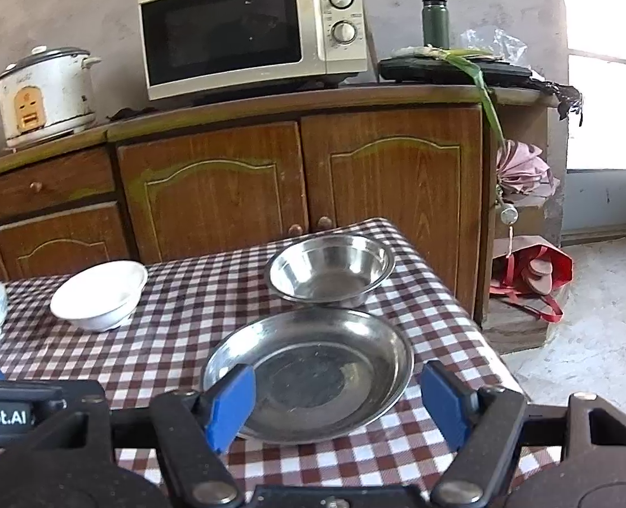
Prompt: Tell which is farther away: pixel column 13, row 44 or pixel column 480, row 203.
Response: pixel column 13, row 44

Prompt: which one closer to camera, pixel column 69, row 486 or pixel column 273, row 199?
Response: pixel column 69, row 486

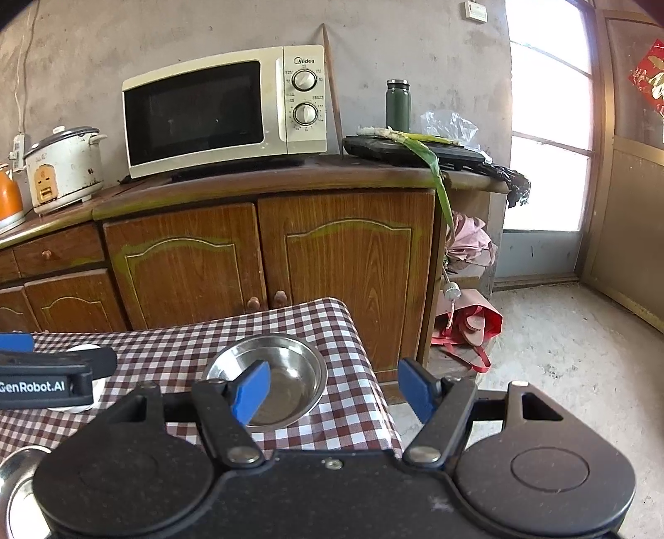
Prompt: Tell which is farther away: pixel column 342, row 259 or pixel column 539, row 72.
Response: pixel column 539, row 72

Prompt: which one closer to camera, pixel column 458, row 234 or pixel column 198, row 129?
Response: pixel column 198, row 129

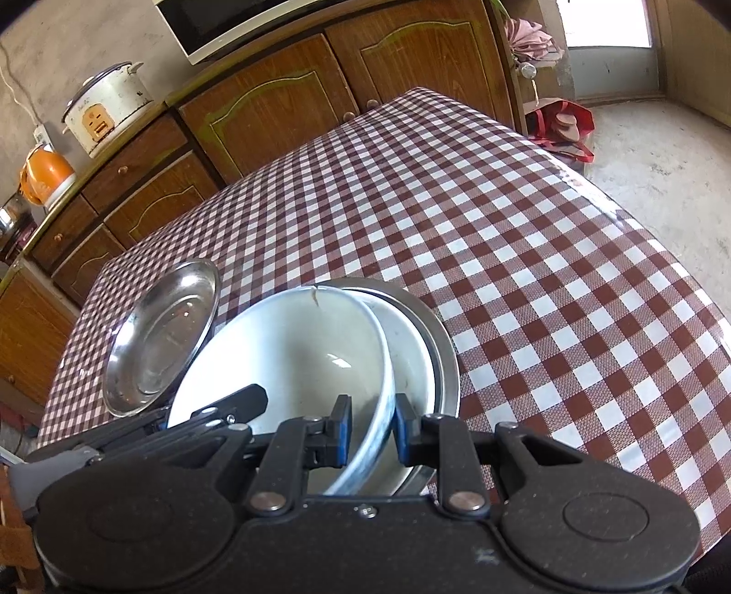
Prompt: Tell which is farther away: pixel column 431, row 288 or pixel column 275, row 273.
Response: pixel column 275, row 273

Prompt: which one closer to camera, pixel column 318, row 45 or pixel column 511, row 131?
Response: pixel column 511, row 131

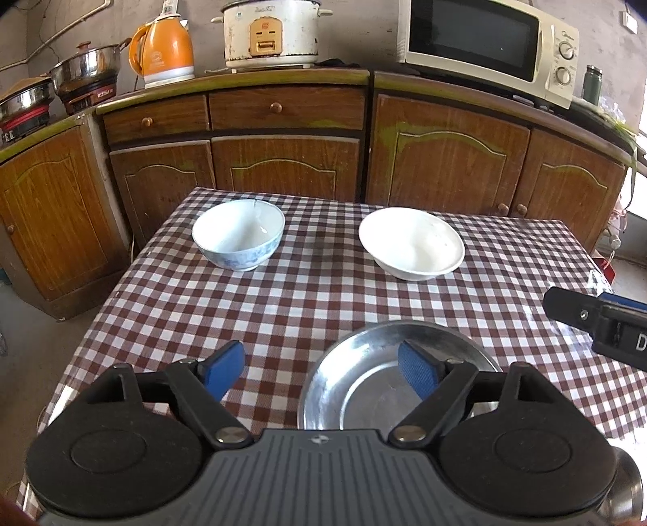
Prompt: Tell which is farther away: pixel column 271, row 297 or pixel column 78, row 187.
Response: pixel column 78, row 187

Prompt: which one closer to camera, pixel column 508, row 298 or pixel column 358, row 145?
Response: pixel column 508, row 298

